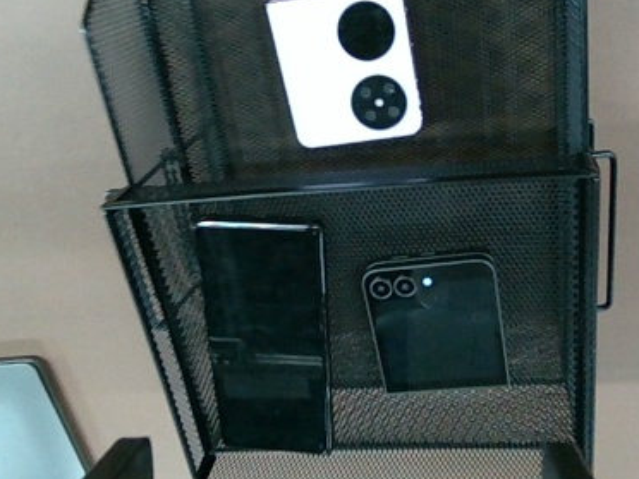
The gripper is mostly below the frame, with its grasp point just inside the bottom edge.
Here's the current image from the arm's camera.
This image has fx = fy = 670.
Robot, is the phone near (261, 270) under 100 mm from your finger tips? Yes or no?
No.
